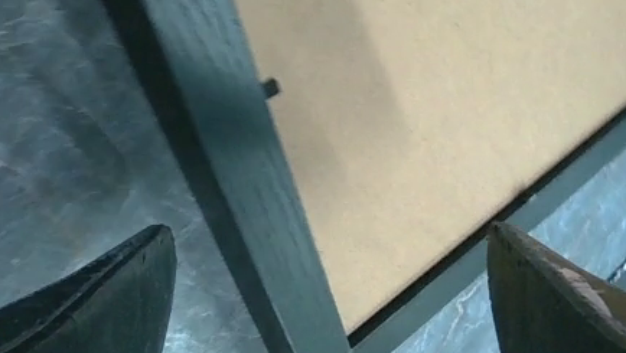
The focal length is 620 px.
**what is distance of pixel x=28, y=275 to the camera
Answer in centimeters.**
15.0 cm

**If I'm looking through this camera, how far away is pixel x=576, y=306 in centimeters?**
9.2 cm

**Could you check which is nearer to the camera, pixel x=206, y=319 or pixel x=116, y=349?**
pixel x=116, y=349

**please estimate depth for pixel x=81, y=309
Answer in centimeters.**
9.5 cm

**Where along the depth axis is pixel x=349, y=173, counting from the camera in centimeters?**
19.9 cm

